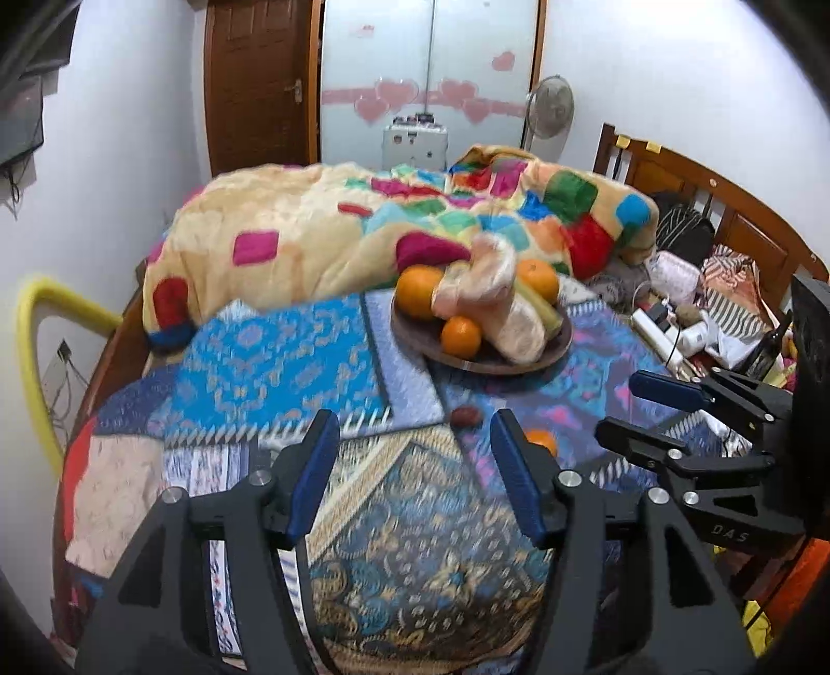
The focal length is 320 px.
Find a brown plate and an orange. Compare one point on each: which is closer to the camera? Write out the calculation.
Brown plate: pixel (422, 336), depth ≈ 30.5 cm
Orange: pixel (462, 334), depth ≈ 26.2 cm
Compare the depths: 26.2 < 30.5
Closer to the camera: orange
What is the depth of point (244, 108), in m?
1.741
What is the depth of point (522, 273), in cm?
32.4
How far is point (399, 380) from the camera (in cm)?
27.8
